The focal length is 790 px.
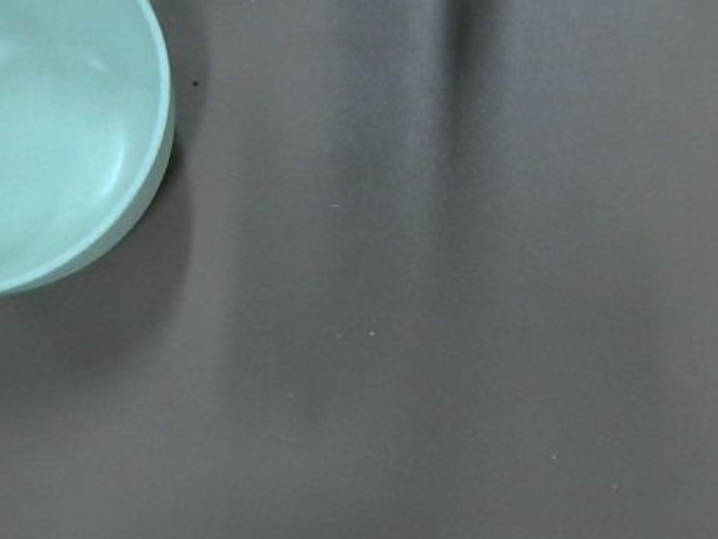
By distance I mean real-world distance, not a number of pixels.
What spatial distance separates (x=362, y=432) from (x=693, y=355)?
12.9 cm

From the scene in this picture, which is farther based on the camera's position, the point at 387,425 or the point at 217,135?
the point at 217,135

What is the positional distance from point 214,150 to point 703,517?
23.4cm

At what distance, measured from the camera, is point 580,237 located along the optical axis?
0.997ft

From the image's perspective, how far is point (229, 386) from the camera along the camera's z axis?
11.88 inches

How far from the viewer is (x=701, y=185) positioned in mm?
305

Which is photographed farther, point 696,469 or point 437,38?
point 437,38

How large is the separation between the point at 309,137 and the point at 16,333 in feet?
0.45

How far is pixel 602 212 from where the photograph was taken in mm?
305

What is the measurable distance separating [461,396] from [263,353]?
77 millimetres

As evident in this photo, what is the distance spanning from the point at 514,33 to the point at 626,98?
5.3 centimetres

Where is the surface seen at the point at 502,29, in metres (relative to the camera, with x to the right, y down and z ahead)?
(0.059, -0.098, 0.323)

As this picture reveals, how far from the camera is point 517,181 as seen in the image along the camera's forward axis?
310 mm

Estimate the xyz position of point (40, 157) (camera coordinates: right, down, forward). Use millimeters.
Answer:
(-126, -44, 322)

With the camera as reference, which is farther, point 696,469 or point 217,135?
point 217,135

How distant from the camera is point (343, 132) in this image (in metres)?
0.32

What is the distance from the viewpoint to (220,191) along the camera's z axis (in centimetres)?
31.7

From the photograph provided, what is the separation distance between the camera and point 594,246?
0.30 meters

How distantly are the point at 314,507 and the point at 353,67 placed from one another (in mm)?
174

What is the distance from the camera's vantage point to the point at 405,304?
303 millimetres

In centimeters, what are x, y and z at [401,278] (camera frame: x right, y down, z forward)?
(1.7, 0.4, 30.5)
